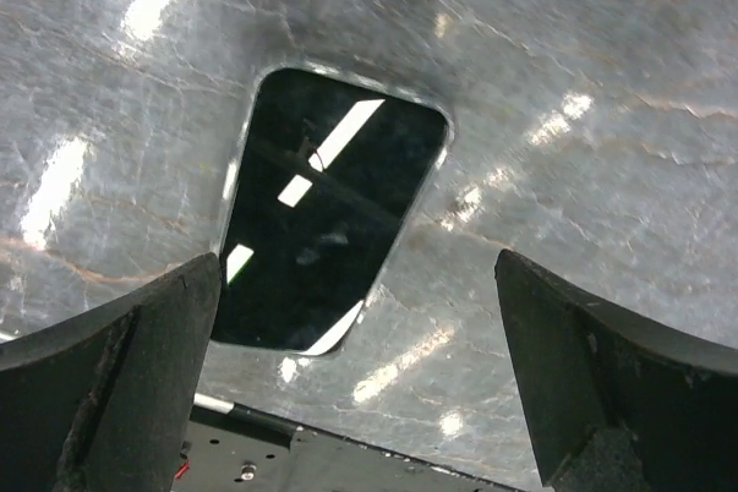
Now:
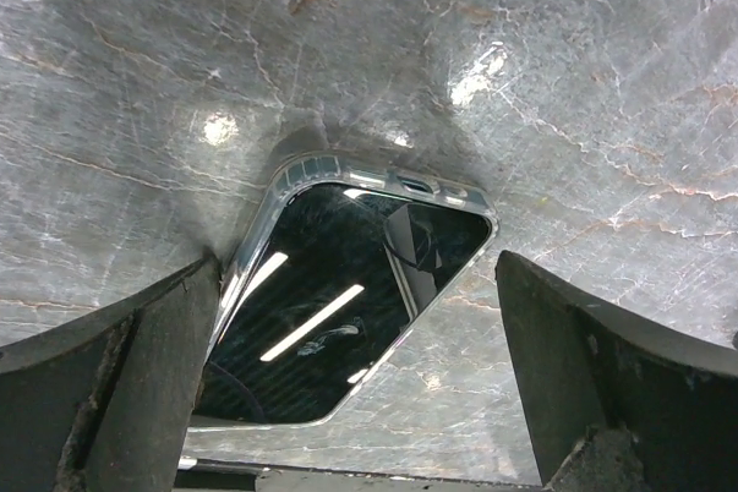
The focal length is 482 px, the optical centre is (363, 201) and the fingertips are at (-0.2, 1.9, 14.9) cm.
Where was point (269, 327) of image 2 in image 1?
[266, 226]
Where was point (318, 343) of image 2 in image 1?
[313, 251]
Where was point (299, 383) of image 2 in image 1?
[305, 302]
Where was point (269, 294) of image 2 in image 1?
[261, 187]
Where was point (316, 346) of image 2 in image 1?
[312, 255]
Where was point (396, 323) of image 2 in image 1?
[381, 233]
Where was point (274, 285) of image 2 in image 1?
[264, 178]
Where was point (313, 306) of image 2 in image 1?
[302, 205]
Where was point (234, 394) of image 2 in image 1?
[247, 305]
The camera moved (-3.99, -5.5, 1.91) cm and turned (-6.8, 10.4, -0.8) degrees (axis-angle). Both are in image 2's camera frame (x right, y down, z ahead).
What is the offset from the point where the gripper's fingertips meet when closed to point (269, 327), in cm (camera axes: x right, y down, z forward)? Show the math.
In image 1: (266, 226)
Lens distortion: small
Without the rotation = (266, 226) rotated by (6.8, -10.4, 0.8) degrees = (170, 166)
Disparity in y = 166 - 327 = -161 px
Pixels from centre = 166 - 201 = -35 px
Depth = (focal length * move down - pixels from centre * move ahead) / disparity = (482 * (-5.5) - (-35) * 1.91) / (-161) = (-2651 - (-66.85)) / (-161) = -2584.15 / (-161) = 16.1 cm
Right of the camera = (x - centre x) * depth / focal length = (269 - 363) * 16.1 / 482 = -3.1 cm
Down from the camera = (y - centre y) * depth / focal length = (327 - 201) * 16.1 / 482 = 4.2 cm
Offset = (right, down, depth) - fingertips = (-3.1, 4.2, 16.1) - (-0.2, 1.9, 14.9) = (-2.9, 2.3, 1.2) cm
Between the fingers? no
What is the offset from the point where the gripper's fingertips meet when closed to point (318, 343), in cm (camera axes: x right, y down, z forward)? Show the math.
In image 1: (313, 251)
Lens distortion: small
Without the rotation = (313, 251) rotated by (6.8, -10.4, 0.8) degrees = (222, 193)
Disparity in y = 193 - 343 = -150 px
Pixels from centre = 193 - 201 = -8 px
Depth = (focal length * move down - pixels from centre * move ahead) / disparity = (482 * (-5.5) - (-8) * 1.91) / (-150) = (-2651 - (-15.28)) / (-150) = -2635.72 / (-150) = 17.6 cm
Right of the camera = (x - centre x) * depth / focal length = (318 - 363) * 17.6 / 482 = -1.6 cm
Down from the camera = (y - centre y) * depth / focal length = (343 - 201) * 17.6 / 482 = 5.2 cm
Offset = (right, down, depth) - fingertips = (-1.6, 5.2, 17.6) - (-0.2, 1.9, 14.9) = (-1.4, 3.3, 2.7) cm
Between the fingers? no
